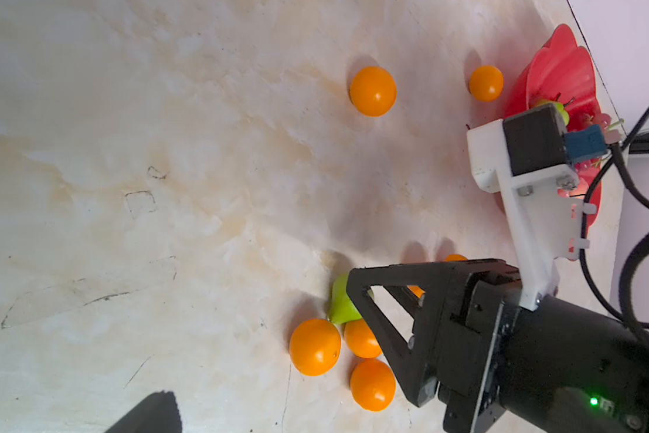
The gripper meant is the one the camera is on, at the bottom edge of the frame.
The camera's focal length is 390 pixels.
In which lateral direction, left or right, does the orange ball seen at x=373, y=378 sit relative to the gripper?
Right.
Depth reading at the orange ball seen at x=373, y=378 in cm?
27.9 centimeters.
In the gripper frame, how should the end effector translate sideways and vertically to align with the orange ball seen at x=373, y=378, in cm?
Right 1.1 centimeters, down 14.8 centimeters.
